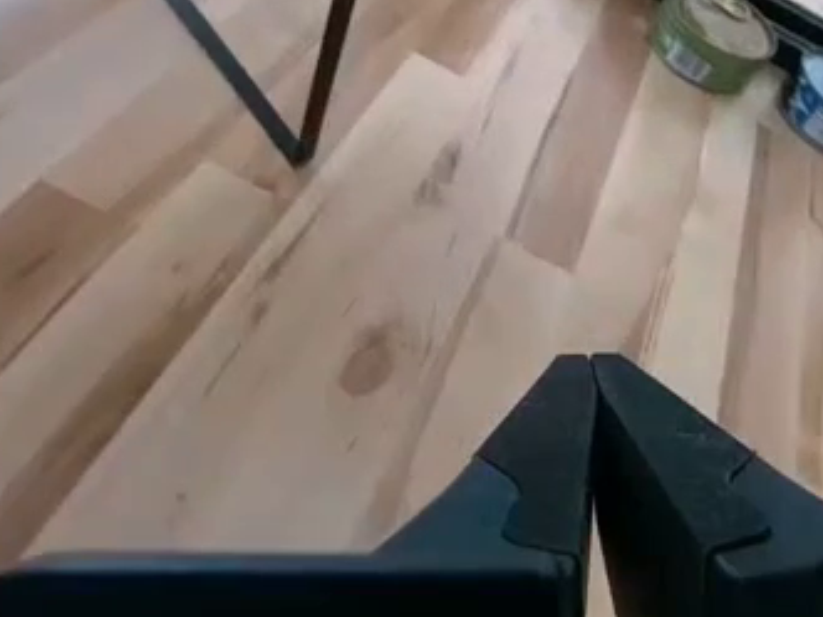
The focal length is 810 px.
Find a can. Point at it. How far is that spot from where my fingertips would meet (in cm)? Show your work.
Where the fingertips would meet: pixel (598, 395), depth ≈ 11.0 cm
Can: pixel (712, 40), depth ≈ 54.7 cm
Ahead = object depth - fingertip depth = 54.7 - 11.0 = 43.7 cm
Right of the fingertips ≈ 11.9 cm
Down from the fingertips ≈ -16.5 cm
Total distance = sqrt(ahead^2 + right^2 + down^2) = sqrt(43.7^2 + 11.9^2 + (-16.5)^2) = 48.2 cm
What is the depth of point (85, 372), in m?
0.283
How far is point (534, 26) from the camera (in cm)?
53.1
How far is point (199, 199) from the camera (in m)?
0.347
